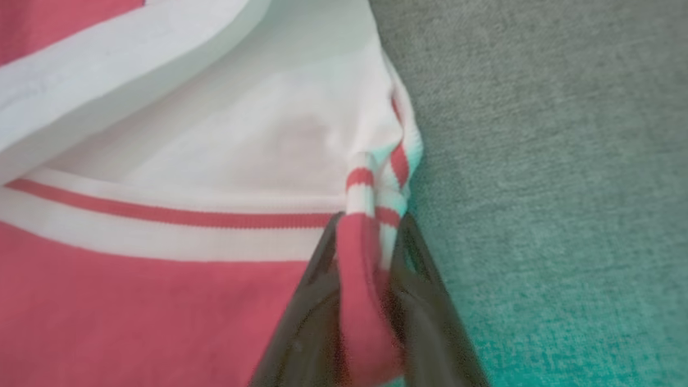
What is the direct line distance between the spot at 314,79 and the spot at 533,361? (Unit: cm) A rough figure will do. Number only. 9
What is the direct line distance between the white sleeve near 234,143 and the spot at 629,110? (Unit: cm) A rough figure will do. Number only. 10
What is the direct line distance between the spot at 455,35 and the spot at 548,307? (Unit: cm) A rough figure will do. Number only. 7
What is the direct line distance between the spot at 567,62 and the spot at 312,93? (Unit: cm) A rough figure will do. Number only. 7
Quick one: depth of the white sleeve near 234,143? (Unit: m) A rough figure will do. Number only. 0.11
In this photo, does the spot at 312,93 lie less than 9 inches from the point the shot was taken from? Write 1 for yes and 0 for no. 1
